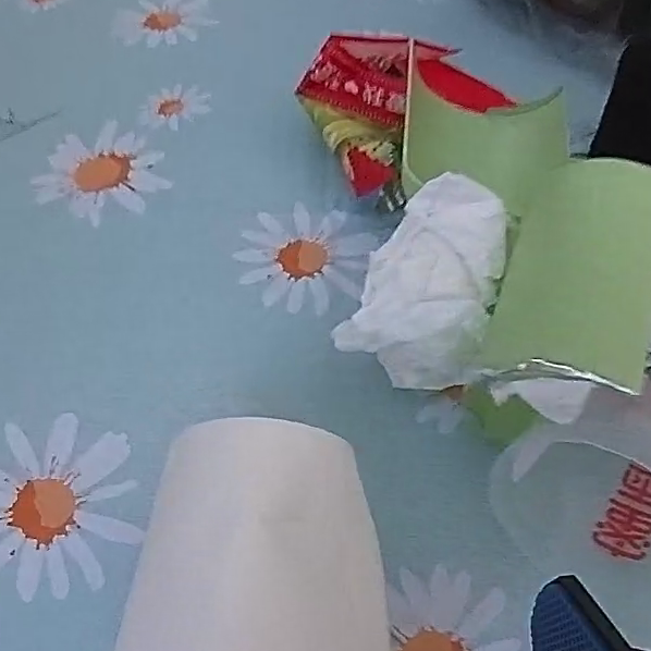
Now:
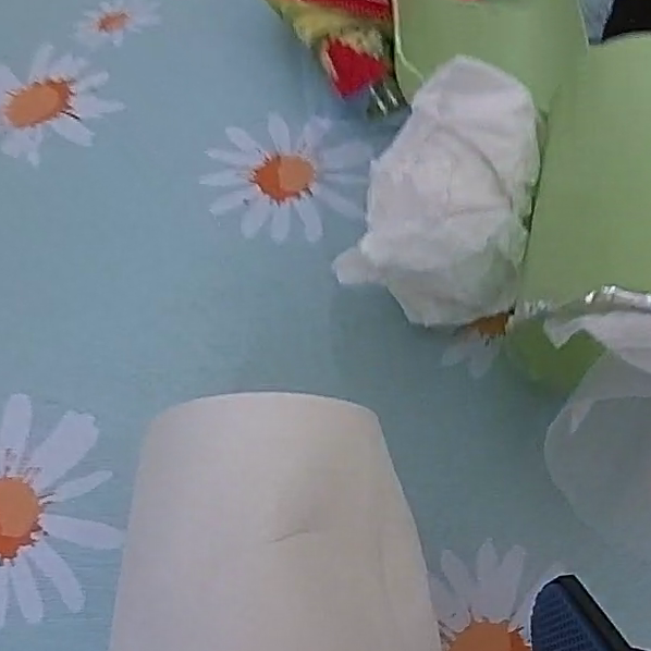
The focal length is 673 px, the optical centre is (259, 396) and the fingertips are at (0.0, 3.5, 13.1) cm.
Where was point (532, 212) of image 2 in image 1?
[496, 301]
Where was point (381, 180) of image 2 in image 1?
[376, 268]
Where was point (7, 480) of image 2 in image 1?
[50, 481]
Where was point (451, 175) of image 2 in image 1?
[430, 268]
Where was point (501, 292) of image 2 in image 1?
[466, 365]
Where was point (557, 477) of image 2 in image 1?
[501, 517]
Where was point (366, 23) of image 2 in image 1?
[383, 133]
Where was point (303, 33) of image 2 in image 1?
[329, 137]
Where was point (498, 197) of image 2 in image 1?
[466, 287]
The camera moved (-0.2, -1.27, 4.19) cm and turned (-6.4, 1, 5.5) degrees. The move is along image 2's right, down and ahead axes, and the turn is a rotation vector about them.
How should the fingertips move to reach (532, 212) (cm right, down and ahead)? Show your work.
Same point in image 1: (496, 301)
Lens distortion: too large to triangulate
Depth by eye ~ 14.9 cm
Right of the camera ~ 6.6 cm
Down from the camera ~ -4.4 cm
Offset = (right, down, depth) - fingertips = (6.6, -4.4, 14.9) - (0.0, 3.5, 13.1) = (6.6, -7.9, 1.8) cm
Between the fingers? no
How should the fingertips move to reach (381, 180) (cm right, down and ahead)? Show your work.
Same point in image 1: (376, 268)
Lens distortion: small
Without the rotation = (376, 268) rotated by (6.4, -1, -5.5) degrees = (350, 178)
Shift in x = 350 - 381 = -31 px
Pixels from centre = 350 - 259 = 91 px
Depth = (focal length * move right - pixels from centre * move ahead) / shift = (673 * (-0.2) - 91 * 4.19) / (-31) = (-134.6 - 381.29) / (-31) = -515.89 / (-31) = 16.6 cm
Right of the camera ~ 3.2 cm
Down from the camera ~ -5.6 cm
Offset = (right, down, depth) - fingertips = (3.2, -5.6, 16.6) - (0.0, 3.5, 13.1) = (3.2, -9.1, 3.5) cm
Between the fingers? no
